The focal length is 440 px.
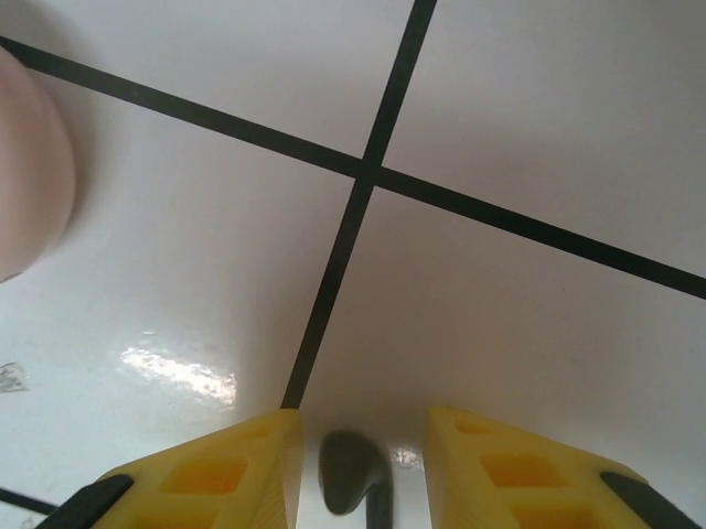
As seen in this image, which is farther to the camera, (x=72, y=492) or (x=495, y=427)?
(x=72, y=492)

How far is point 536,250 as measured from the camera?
87mm

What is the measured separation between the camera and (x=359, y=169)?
0.086 metres

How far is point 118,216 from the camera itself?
90 millimetres

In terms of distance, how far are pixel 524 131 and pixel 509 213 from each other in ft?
0.051

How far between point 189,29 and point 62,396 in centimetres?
8.4

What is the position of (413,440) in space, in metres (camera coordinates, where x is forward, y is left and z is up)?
(0.097, -0.013, -0.038)

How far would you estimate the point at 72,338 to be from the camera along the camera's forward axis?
96 mm

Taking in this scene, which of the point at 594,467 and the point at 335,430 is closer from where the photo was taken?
the point at 594,467

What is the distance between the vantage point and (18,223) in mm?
78

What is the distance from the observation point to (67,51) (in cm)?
8.4

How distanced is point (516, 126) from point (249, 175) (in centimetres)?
5.3

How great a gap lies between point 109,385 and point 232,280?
0.038 meters

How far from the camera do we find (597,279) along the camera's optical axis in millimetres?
88

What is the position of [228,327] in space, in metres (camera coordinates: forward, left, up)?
(0.093, 0.027, -0.013)

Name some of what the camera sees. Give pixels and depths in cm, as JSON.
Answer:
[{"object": "dark earbud", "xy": [351, 482], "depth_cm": 9.1}, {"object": "desk", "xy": [531, 165], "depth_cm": 8.4}]

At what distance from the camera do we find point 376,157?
3.35 inches

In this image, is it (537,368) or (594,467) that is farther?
(537,368)
